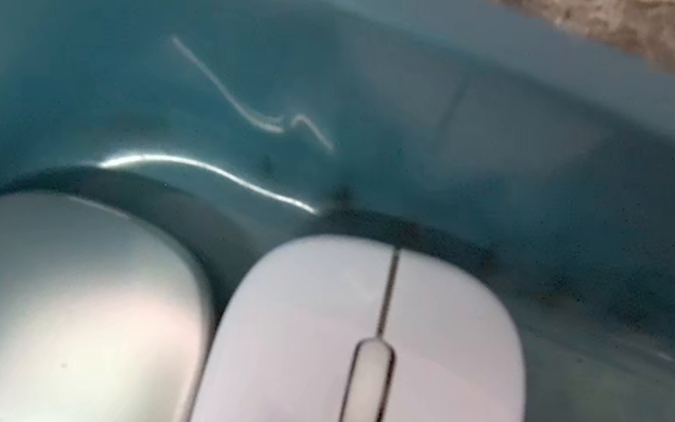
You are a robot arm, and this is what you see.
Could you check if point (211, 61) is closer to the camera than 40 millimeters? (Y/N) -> N
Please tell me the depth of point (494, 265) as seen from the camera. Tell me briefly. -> 114 millimeters from the camera.
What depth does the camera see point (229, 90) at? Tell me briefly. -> Around 92 millimeters.
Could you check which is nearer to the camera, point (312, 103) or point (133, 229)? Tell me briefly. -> Should be point (312, 103).
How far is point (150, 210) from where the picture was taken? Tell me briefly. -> Approximately 118 millimeters.
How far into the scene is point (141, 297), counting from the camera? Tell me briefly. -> About 102 millimeters.
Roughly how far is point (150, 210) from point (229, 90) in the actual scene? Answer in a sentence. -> That's roughly 38 millimeters.
